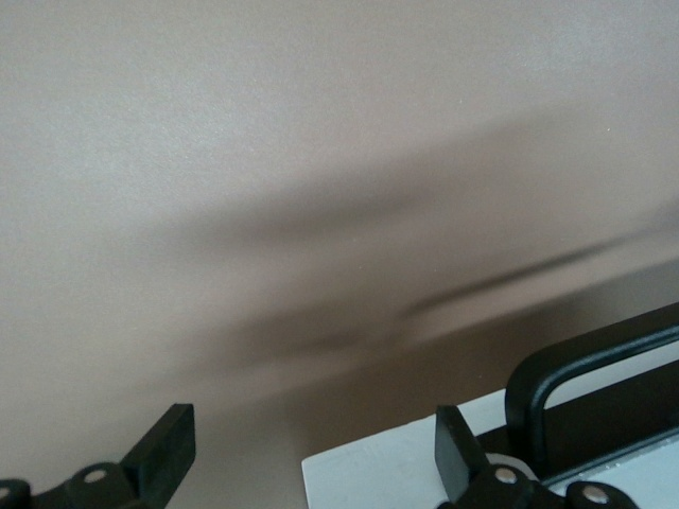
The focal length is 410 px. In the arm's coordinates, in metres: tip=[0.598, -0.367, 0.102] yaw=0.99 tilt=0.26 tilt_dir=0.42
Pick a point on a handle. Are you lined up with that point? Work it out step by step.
Handle: pixel (592, 350)
Going straight down, the gripper lands at: (291, 321)
Offset right in the picture ≈ 0.092 m
Offset up in the picture ≈ 0.033 m, after correcting for the viewing angle (in raw pixels, the point is below the landing spot)
Picture right, in the arm's axes = (cos(yaw), sin(yaw)) = (cos(0.99), sin(0.99)) = (0.549, 0.836)
Picture up, in the arm's axes = (-sin(yaw), cos(yaw)) = (-0.836, 0.549)
Move = offset right × picture right + offset up × picture up = 0.092 × (0.549, 0.836) + 0.033 × (-0.836, 0.549) = (0.023, 0.095) m
Target = tip + move = (0.598, -0.367) + (0.023, 0.095) = (0.621, -0.272) m
Distance to move = √(0.023² + 0.095²) = 0.098 m
Lined up (within 0.02 m)? 0.098 ≥ 0.02, so no
